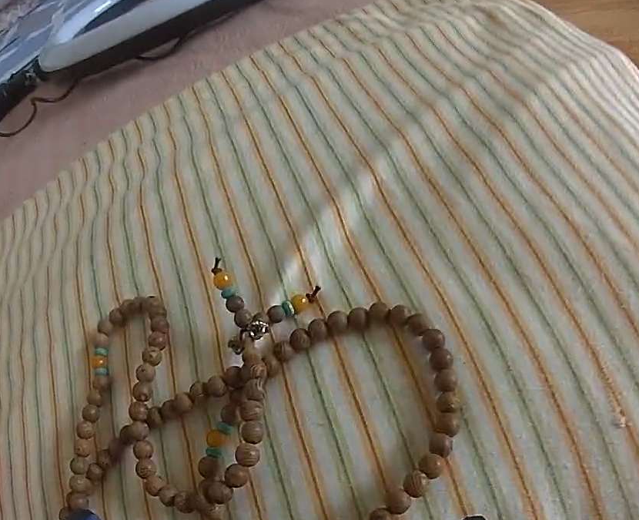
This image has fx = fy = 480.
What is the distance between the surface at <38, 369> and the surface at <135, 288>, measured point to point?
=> Roughly 0.057 m.
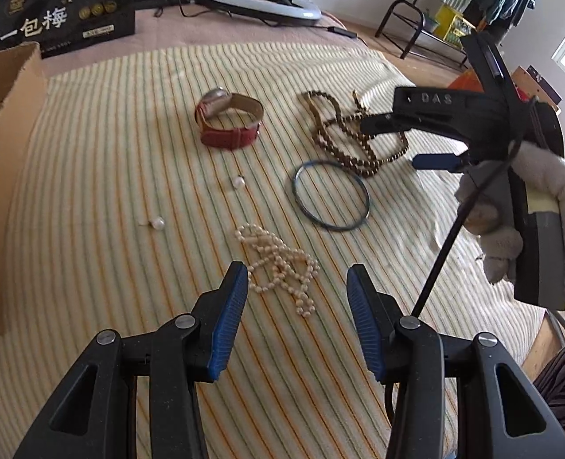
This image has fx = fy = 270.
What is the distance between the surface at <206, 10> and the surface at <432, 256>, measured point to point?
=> Roughly 0.518 m.
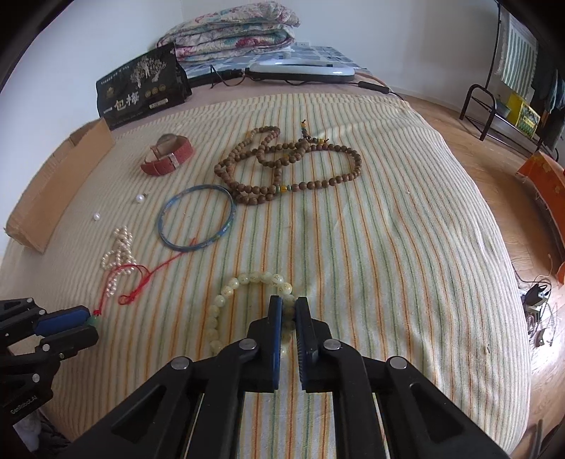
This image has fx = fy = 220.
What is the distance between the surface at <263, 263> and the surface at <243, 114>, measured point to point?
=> Roughly 0.232 m.
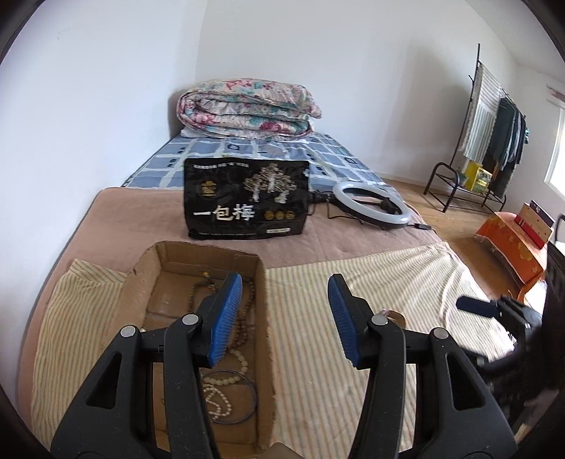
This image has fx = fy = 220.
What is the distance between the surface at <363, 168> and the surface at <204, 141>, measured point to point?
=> Roughly 0.789 m.
